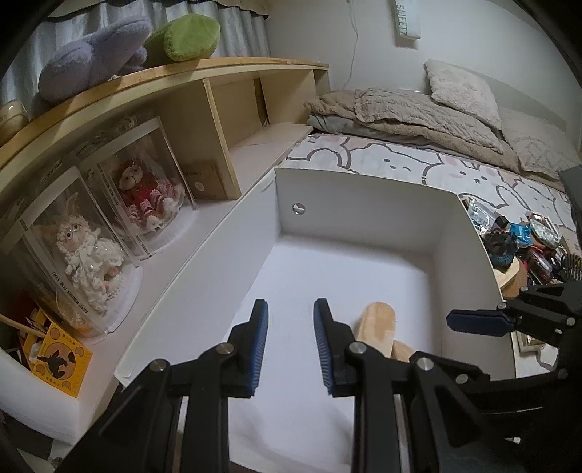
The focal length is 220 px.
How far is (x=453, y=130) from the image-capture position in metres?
0.600

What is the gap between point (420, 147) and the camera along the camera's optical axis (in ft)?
2.166

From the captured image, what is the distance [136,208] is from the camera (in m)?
0.340

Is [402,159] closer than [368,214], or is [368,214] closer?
[368,214]

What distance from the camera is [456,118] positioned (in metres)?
0.602

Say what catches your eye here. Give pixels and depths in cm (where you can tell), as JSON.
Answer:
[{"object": "small round metal fitting", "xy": [298, 208], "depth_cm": 33.7}, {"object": "wooden shelf", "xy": [218, 120]}]

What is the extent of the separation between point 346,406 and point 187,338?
165mm

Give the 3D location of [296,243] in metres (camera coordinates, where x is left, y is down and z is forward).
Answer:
(-0.012, -0.010, 0.352)

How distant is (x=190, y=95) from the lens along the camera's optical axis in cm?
28.6

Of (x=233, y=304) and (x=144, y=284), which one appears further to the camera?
(x=144, y=284)

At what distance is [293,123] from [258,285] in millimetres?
855

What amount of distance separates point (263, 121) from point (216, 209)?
723mm

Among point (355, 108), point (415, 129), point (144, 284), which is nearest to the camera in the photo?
point (144, 284)

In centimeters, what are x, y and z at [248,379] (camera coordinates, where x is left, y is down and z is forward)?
(1.4, 4.6, 6.9)

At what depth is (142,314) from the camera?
263 mm

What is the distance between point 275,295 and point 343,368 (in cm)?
21.7

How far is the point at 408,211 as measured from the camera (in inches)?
10.85

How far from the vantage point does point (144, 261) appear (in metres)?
0.341
